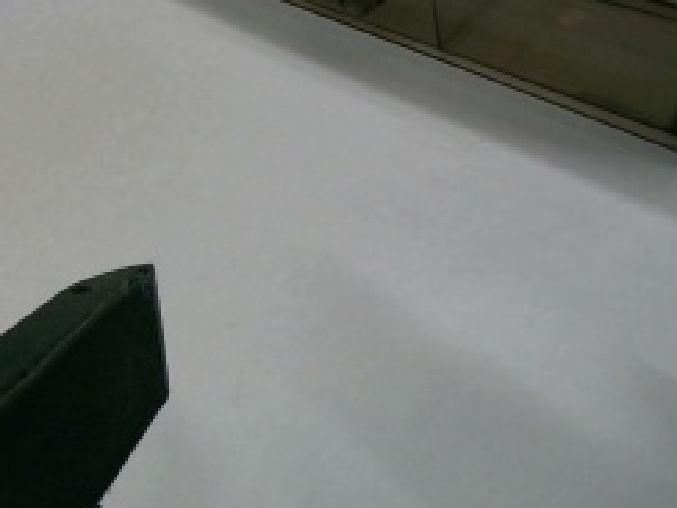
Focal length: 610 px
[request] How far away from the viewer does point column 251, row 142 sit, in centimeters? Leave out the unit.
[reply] 18.0
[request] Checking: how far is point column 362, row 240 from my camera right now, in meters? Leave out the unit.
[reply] 0.150
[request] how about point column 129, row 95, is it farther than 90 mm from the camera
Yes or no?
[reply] yes
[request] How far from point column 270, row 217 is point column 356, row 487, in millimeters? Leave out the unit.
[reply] 73
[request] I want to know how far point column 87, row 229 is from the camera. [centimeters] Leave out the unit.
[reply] 17.7
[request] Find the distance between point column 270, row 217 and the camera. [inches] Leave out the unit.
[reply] 6.4
